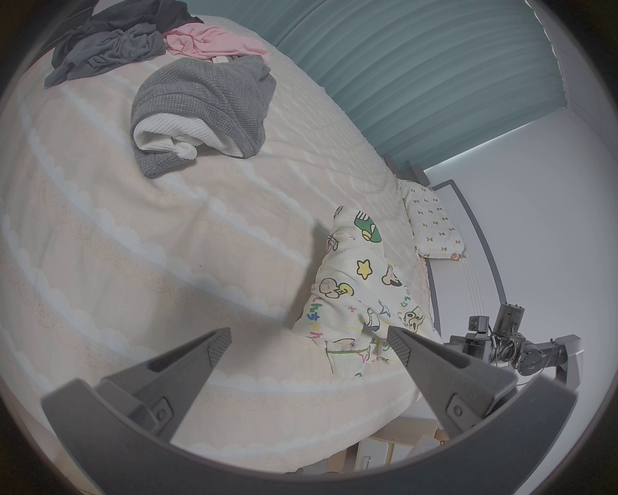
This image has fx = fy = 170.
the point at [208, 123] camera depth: 134 mm.
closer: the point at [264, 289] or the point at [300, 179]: The point at [264, 289].
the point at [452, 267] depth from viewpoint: 891 mm.
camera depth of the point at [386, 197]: 693 mm.
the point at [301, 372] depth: 168 mm.
